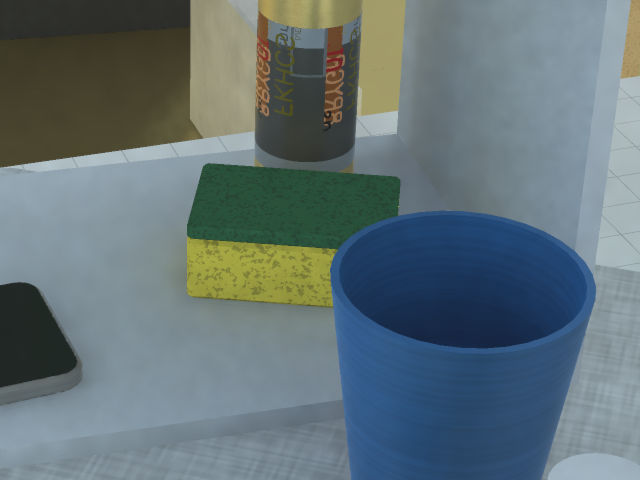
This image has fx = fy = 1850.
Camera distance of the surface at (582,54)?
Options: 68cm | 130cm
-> 68cm
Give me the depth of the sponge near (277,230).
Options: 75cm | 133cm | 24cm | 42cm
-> 75cm
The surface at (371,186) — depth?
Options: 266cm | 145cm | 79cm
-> 79cm
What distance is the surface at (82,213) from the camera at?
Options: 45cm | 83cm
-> 83cm
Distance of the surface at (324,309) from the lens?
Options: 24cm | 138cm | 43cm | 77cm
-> 77cm
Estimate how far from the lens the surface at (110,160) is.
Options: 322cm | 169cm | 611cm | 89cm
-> 89cm
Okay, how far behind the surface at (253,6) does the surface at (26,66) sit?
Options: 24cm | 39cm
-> 39cm
